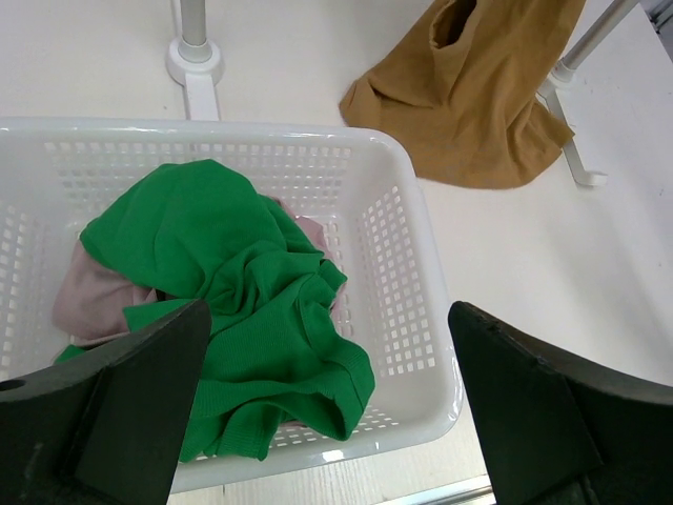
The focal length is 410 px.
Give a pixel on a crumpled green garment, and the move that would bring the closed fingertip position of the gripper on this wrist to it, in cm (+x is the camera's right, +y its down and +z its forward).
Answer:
[231, 273], offset (-7.2, -0.8, 13.7)

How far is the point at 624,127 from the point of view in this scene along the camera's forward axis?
0.63 m

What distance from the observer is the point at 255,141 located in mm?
346

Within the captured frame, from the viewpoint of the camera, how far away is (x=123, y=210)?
325 mm

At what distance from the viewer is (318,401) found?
267 millimetres

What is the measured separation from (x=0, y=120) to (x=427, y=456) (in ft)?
1.47

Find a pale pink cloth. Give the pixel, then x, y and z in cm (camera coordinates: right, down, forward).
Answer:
[88,299], at (-19.8, 3.4, 32.3)

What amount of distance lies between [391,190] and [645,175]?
0.47 meters

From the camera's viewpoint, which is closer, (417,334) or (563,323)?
(417,334)

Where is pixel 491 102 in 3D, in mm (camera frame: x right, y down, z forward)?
(193, -193, 513)

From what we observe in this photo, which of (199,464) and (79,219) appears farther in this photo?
(79,219)

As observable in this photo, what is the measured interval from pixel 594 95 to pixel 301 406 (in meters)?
0.67

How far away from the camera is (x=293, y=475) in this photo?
35.5 cm

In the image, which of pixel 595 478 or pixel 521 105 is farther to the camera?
pixel 521 105

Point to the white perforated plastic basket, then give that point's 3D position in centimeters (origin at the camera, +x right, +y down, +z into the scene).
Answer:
(401, 231), at (5.6, -2.2, 36.6)

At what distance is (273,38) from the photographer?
0.53 m

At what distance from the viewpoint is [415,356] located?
0.34m

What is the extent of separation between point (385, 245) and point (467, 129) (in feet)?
0.71

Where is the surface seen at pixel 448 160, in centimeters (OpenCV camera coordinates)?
(13.3, -11.5, 49.2)

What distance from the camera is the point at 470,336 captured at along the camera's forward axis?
0.13 m
